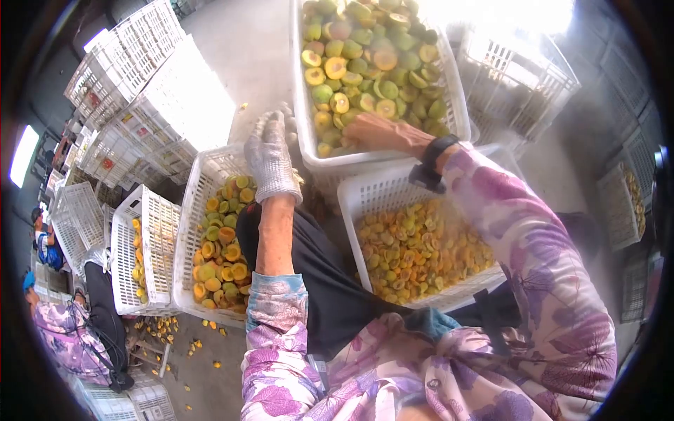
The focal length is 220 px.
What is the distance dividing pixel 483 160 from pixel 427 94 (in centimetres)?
26.0

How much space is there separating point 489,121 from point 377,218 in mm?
489

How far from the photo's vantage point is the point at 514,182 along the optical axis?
0.203 metres

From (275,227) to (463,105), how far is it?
427 millimetres

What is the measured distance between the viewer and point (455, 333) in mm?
269

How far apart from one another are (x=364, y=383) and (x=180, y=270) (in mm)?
582

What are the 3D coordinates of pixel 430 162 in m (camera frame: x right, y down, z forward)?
(0.142, -0.062, 0.316)

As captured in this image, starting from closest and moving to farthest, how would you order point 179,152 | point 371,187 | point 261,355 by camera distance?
point 261,355 < point 371,187 < point 179,152

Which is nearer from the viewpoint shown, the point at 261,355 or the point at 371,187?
the point at 261,355

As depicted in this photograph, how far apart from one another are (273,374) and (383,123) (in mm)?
429

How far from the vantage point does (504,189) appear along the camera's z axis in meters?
0.211

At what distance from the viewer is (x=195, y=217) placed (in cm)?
57.2

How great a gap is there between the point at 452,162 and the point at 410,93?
0.264 metres

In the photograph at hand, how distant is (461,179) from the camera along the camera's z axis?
0.273 m

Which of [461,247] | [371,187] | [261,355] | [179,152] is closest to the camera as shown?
[261,355]

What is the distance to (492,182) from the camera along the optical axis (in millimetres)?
228

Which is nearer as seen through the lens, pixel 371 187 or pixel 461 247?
pixel 371 187

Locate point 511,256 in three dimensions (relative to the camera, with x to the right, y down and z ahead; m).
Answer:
(0.194, 0.061, 0.182)

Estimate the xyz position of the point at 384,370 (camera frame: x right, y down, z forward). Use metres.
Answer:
(0.056, 0.218, 0.212)

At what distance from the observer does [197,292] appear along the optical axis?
0.497m

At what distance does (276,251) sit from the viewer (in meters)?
0.255

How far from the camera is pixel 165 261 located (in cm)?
59.6
